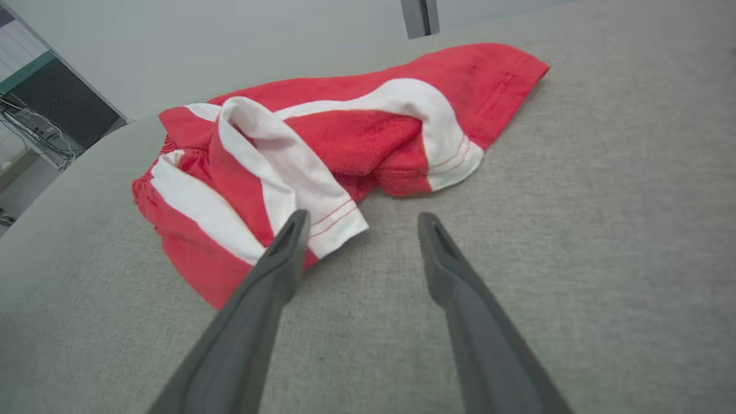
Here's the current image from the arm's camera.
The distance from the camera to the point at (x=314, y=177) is 13.9 cm.
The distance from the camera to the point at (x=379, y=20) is 56.0 cm.
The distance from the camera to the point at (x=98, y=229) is 25.5 cm.
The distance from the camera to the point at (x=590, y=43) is 19.9 cm.
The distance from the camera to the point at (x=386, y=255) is 14.2 cm.
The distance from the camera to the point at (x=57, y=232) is 28.7 cm.
